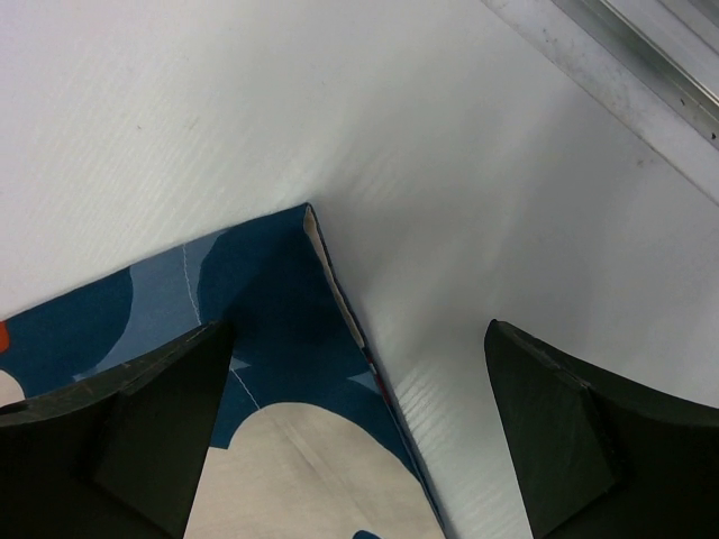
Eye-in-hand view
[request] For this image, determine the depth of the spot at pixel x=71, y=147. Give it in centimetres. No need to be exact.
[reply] 16 centimetres
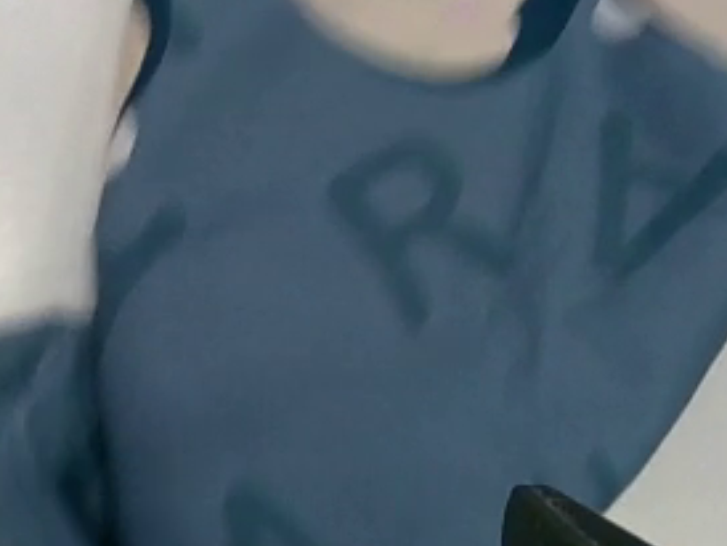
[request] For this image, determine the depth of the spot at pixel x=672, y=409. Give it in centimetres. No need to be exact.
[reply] 36 centimetres
